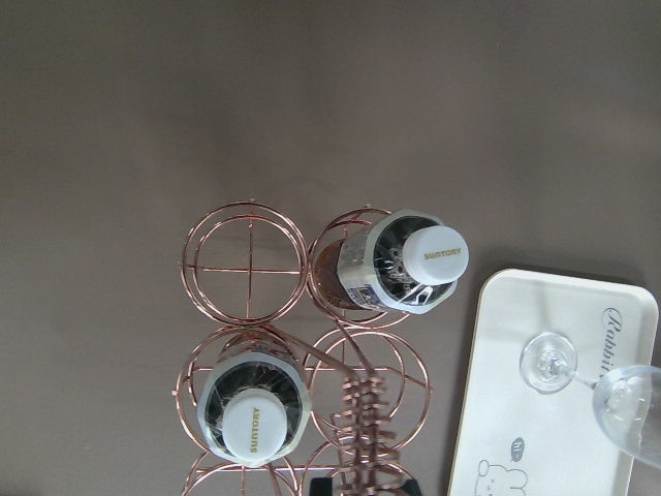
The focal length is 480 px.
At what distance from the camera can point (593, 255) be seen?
0.567 m

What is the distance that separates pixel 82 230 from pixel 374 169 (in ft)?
1.012

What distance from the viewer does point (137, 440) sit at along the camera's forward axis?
50.6cm

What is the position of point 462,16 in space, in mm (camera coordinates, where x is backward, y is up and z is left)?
(-526, 258, -144)

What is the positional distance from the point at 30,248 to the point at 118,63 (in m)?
0.204

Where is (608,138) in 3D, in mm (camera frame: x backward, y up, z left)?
(-560, 131, -325)

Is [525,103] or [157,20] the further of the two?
[525,103]

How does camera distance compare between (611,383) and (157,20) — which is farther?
(157,20)

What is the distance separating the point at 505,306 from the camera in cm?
55.1

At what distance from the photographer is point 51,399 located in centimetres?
49.0

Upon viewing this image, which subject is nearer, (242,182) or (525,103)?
(242,182)

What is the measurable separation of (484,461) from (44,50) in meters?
0.646

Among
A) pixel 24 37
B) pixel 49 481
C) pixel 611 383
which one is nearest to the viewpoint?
pixel 611 383

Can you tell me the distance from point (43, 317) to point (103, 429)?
131mm

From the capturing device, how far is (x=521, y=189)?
1.801 feet

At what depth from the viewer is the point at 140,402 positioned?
504 millimetres

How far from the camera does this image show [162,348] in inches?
19.83

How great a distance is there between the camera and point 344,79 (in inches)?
20.18

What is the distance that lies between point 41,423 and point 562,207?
613 mm

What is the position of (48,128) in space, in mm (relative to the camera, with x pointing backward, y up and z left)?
(-474, 121, 280)

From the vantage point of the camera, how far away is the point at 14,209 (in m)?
0.474

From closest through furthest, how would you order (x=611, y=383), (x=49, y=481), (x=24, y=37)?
(x=611, y=383), (x=24, y=37), (x=49, y=481)

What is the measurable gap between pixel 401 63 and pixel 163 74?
249 millimetres
